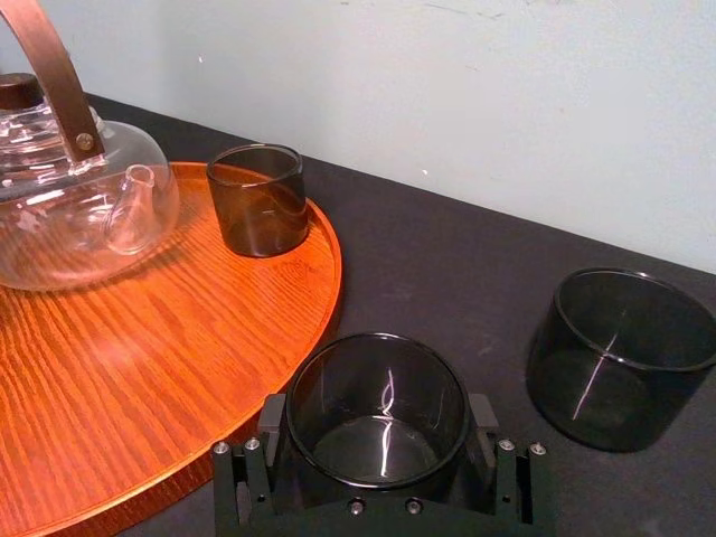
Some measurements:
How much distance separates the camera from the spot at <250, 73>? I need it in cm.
47.3 centimetres.
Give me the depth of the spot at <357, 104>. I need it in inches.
16.4 inches.
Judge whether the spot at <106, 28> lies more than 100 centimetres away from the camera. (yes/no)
No.
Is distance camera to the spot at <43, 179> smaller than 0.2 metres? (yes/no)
No.
